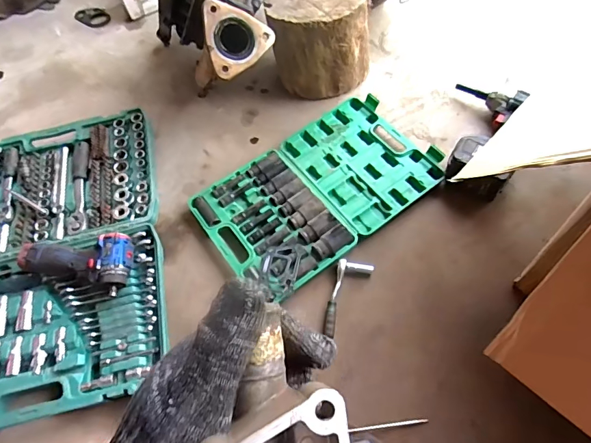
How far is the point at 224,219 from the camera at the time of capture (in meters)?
0.826

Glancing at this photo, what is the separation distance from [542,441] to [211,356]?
0.629 metres

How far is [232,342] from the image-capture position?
0.186 metres

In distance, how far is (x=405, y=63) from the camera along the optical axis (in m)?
1.023

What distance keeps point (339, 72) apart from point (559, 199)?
0.538m

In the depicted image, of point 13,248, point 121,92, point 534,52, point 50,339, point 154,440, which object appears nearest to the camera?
point 154,440

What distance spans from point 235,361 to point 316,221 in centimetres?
60.9

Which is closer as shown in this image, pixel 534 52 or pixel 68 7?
pixel 534 52

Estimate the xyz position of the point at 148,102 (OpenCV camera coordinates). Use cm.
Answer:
(-37.5, -30.4, 104.2)

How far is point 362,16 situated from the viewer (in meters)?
0.840

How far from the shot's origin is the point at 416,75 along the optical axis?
100.1cm

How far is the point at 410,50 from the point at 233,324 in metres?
1.051

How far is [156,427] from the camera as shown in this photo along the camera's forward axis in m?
0.183

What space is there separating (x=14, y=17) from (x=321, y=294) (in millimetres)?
1340

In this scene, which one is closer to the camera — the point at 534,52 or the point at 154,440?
the point at 154,440

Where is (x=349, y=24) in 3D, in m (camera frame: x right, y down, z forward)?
(0.112, -0.406, 0.828)

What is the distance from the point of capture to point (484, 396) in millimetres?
650

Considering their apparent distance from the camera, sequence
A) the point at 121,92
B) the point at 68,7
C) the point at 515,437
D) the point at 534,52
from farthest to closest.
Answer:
the point at 68,7
the point at 121,92
the point at 534,52
the point at 515,437

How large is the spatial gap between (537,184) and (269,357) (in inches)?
31.48

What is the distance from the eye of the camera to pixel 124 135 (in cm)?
94.1

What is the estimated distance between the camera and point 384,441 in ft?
2.070

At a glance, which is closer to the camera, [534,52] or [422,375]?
[422,375]

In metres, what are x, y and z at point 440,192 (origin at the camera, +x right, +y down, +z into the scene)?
(0.304, -0.061, 0.840)
